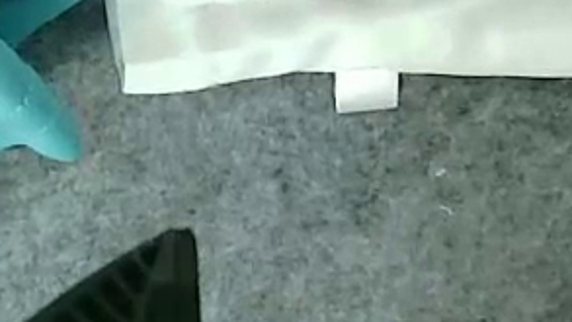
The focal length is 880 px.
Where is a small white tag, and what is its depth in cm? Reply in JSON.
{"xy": [364, 92], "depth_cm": 19.4}
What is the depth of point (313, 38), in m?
0.180
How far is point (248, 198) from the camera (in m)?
0.208
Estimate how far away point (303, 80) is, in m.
0.198
